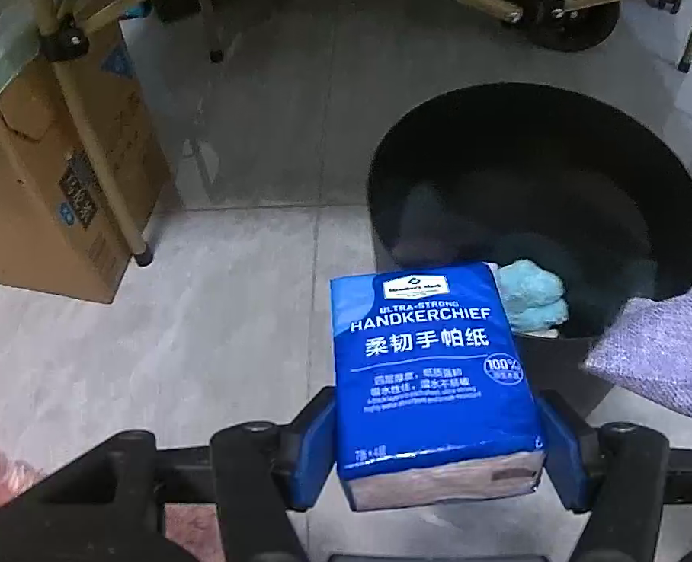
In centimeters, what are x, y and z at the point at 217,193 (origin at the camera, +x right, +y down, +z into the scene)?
(-17.2, -11.4, 73.6)

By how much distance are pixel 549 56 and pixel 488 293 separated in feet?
2.793

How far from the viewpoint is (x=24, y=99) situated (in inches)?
17.02

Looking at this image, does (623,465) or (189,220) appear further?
(189,220)

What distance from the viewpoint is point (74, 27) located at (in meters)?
0.418

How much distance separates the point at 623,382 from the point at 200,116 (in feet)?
2.527

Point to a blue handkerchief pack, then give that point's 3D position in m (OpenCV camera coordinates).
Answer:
[436, 384], at (0.022, 0.026, 0.141)

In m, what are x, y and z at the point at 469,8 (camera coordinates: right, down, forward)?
(0.217, -0.512, 0.963)

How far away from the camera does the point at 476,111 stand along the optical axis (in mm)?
406

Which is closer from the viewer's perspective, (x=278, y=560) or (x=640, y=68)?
(x=278, y=560)

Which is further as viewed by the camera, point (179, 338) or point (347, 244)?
point (347, 244)

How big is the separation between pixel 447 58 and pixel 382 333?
82.5cm

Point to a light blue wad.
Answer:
[531,297]

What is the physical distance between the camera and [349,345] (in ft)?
0.514

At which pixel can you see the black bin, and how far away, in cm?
(539, 209), 48.1 cm

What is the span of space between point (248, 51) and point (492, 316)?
0.892 m

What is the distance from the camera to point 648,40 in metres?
0.895

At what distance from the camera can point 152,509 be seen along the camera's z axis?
0.254ft

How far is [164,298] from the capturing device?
64.7 cm

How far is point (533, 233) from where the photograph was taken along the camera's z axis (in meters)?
0.502
